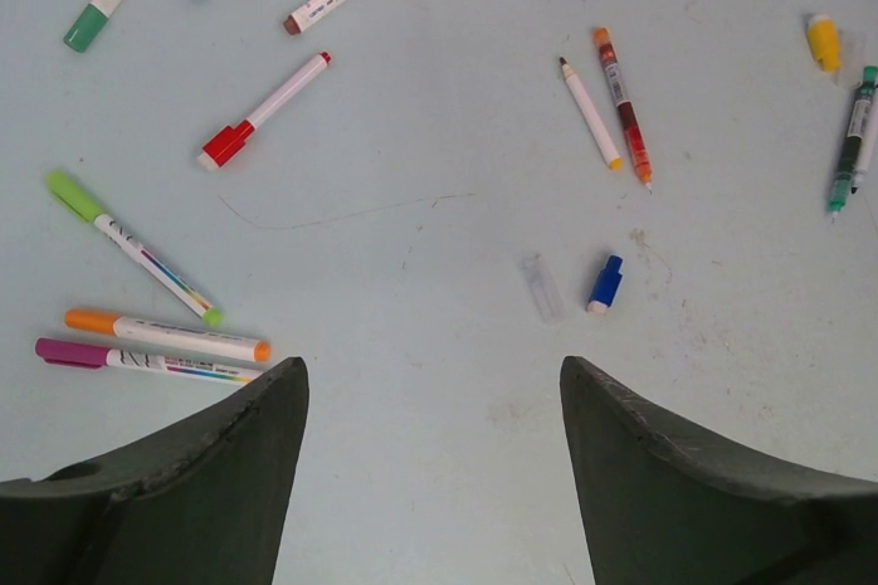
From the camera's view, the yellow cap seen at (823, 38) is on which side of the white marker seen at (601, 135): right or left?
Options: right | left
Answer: right
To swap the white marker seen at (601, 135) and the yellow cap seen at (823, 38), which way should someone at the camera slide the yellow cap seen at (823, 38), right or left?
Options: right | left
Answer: left
